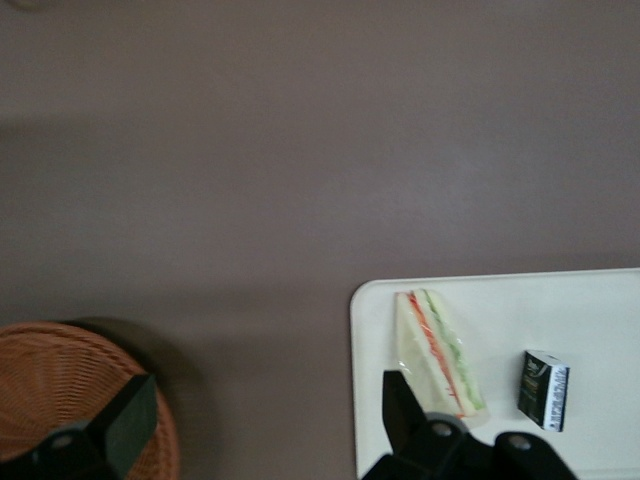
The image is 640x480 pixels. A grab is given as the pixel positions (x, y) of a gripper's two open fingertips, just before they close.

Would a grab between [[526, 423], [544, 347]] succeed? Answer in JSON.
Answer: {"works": true}

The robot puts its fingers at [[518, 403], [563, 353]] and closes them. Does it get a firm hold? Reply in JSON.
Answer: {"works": false, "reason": "slips"}

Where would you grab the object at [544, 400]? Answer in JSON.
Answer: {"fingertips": [[528, 423], [548, 348]]}

